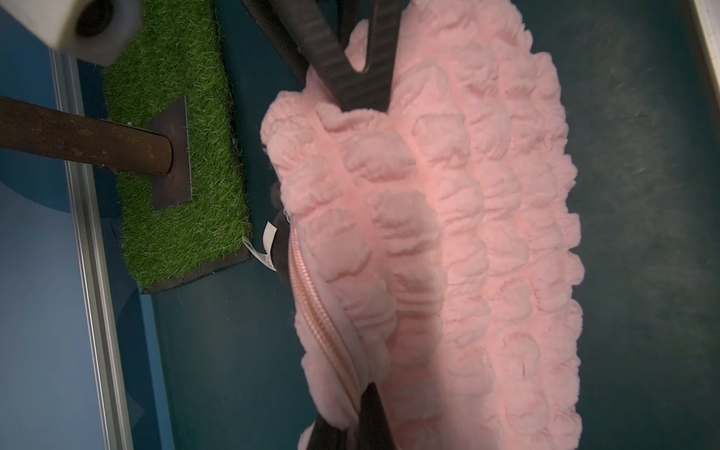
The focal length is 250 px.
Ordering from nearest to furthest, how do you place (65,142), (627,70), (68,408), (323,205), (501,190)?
1. (323,205)
2. (501,190)
3. (627,70)
4. (65,142)
5. (68,408)

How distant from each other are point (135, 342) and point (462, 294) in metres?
0.61

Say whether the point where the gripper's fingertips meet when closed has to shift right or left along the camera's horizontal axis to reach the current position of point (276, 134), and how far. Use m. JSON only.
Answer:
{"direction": "left", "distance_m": 0.024}

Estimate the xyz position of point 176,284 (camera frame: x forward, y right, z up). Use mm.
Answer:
(411, -292, -67)

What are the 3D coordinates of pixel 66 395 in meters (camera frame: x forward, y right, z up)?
(0.401, -0.465, -0.231)

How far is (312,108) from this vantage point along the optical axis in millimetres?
80

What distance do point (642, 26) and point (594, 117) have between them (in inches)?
1.75

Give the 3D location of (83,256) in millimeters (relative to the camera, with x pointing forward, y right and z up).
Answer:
(431, -469, -25)

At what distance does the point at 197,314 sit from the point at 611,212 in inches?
18.90

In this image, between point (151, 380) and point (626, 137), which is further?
point (151, 380)

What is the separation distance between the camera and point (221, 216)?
331mm

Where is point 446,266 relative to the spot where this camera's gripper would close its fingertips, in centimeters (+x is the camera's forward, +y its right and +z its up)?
(-0.4, 3.3, 4.1)

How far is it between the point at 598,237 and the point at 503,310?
0.332 feet

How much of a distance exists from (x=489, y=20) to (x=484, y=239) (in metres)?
0.08

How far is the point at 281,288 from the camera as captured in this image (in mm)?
290

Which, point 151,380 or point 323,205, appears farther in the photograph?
point 151,380

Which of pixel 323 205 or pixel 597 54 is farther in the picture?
pixel 597 54

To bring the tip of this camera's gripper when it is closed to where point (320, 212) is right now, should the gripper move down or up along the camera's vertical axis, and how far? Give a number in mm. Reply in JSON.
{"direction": "up", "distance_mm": 58}

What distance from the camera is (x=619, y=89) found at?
14.2 cm

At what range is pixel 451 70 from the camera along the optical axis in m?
0.09

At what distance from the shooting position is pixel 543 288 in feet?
0.35

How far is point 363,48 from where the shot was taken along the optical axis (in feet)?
0.27

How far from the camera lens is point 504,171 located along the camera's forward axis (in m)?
0.10

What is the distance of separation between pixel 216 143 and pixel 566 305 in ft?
1.24

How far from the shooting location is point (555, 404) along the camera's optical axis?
0.11 metres

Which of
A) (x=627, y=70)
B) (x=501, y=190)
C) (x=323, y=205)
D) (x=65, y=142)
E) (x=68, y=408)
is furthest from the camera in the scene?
(x=68, y=408)

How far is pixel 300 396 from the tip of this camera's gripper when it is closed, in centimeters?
22.9
